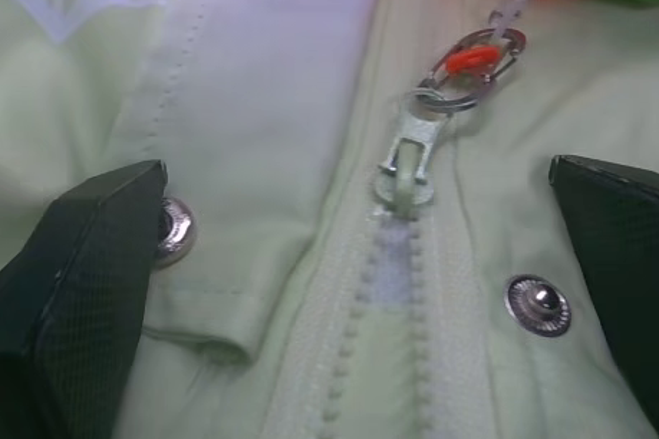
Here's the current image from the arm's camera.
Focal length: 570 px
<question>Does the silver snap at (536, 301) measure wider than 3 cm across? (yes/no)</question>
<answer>No.</answer>
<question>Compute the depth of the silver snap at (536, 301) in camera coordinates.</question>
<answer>Around 89 mm.</answer>
